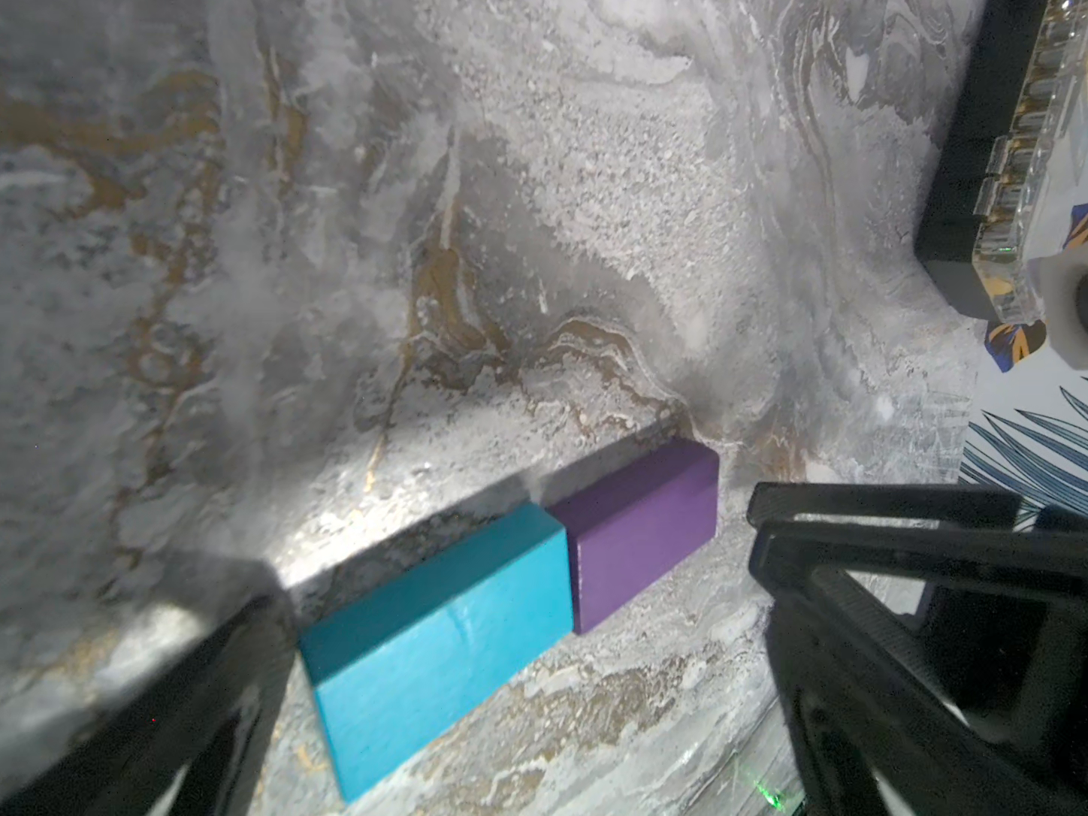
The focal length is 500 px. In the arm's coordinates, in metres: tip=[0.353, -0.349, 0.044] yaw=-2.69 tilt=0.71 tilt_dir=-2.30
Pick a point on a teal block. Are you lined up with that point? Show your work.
Teal block: at (412, 654)
Where the gripper would land if it went straight down: (482, 580)
Offset right in the picture ~ -0.017 m
Offset up in the picture ~ -0.007 m
Picture right, in the arm's axes = (cos(yaw), sin(yaw)) = (cos(-2.69), sin(-2.69)) = (-0.900, -0.436)
Picture up, in the arm's axes = (-sin(yaw), cos(yaw)) = (0.436, -0.900)
Move = offset right * picture right + offset up * picture up = -0.017 * (-0.900, -0.436) + (-0.007) * (0.436, -0.900) = (0.012, 0.014) m
New position = tip + move = (0.353, -0.349) + (0.012, 0.014) = (0.365, -0.335) m
Length of the move = sqrt(0.012**2 + 0.014**2) = 0.018 m
Lined up (within 0.02 m)? 0.018 < 0.02, so yes
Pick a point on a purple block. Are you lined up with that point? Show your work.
Purple block: at (638, 520)
Where the gripper would land if it went straight down: (482, 580)
Offset right in the picture ~ 0.048 m
Offset up in the picture ~ -0.003 m
Picture right, in the arm's axes = (cos(yaw), sin(yaw)) = (cos(-2.69), sin(-2.69)) = (-0.900, -0.436)
Picture up, in the arm's axes = (-sin(yaw), cos(yaw)) = (0.436, -0.900)
Move = offset right * picture right + offset up * picture up = 0.048 * (-0.900, -0.436) + (-0.003) * (0.436, -0.900) = (-0.045, -0.018) m
New position = tip + move = (0.353, -0.349) + (-0.045, -0.018) = (0.308, -0.367) m
Length of the move = sqrt((-0.045)**2 + (-0.018)**2) = 0.048 m
Lined up (within 0.02 m)? 0.048 >= 0.02, so no
